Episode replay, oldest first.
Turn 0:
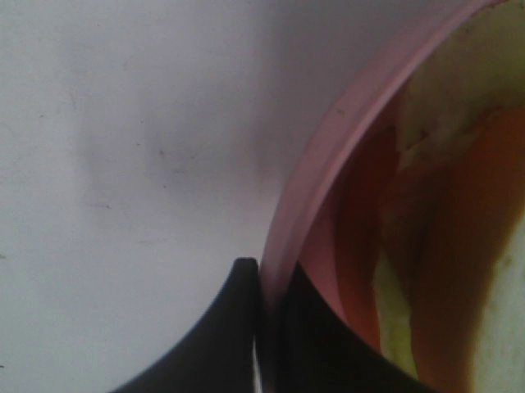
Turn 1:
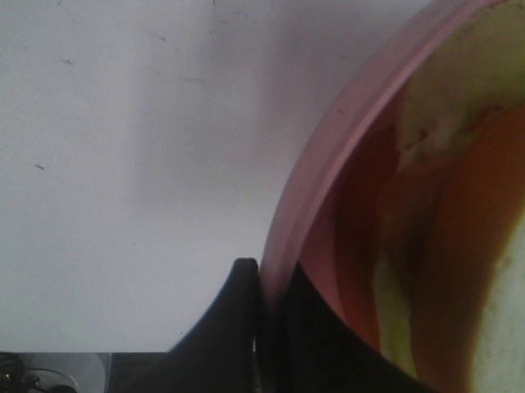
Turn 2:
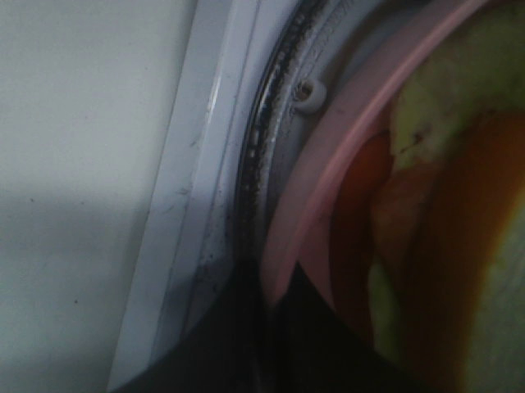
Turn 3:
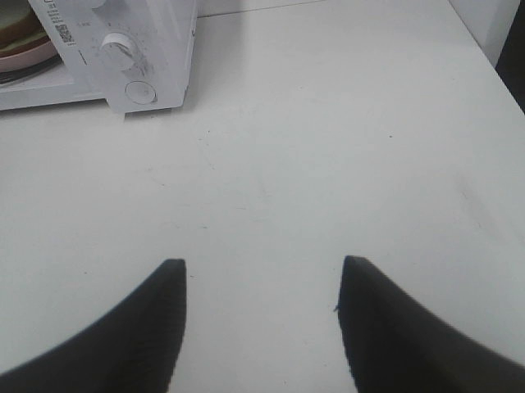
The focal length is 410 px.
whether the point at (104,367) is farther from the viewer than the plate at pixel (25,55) No.
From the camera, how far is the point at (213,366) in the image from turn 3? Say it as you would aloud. Thirty-four centimetres.
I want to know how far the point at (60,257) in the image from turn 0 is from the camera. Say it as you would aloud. Seventeen centimetres.
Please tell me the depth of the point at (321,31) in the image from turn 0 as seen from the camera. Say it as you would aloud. Sixteen centimetres.
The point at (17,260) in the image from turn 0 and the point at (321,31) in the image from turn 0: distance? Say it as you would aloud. Fifteen centimetres.
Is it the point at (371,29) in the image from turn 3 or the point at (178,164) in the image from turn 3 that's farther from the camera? The point at (371,29) in the image from turn 3.
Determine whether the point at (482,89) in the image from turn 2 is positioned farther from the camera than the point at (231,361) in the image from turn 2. Yes.
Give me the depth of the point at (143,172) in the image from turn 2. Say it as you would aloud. Sixteen centimetres.
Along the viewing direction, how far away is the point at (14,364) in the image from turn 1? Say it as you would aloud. Twenty-three centimetres.
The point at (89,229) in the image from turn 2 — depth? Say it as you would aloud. Fifteen centimetres.
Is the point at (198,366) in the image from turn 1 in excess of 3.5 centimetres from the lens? Yes.
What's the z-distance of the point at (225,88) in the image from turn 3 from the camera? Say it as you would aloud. Fifty-seven centimetres.
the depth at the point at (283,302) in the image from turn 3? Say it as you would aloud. Thirty-seven centimetres.
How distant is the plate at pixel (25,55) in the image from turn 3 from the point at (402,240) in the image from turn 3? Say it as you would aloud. Fifty-one centimetres.
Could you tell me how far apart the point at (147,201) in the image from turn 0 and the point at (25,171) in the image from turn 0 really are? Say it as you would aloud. Four centimetres.
